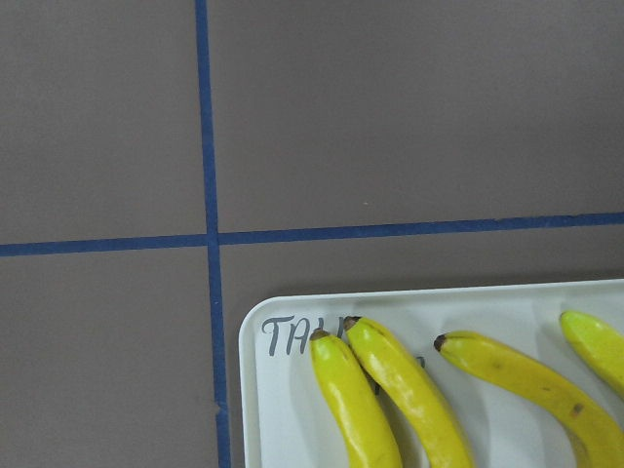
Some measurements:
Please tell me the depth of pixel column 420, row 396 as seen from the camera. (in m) 0.331 meters
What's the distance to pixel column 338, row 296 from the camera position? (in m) 0.358 meters
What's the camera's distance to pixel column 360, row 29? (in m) 0.386 meters
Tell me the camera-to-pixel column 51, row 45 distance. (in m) 0.383 meters
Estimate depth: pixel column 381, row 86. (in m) 0.383 meters
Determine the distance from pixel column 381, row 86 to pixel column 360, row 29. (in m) 0.052 meters
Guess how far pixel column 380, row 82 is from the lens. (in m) 0.383 meters
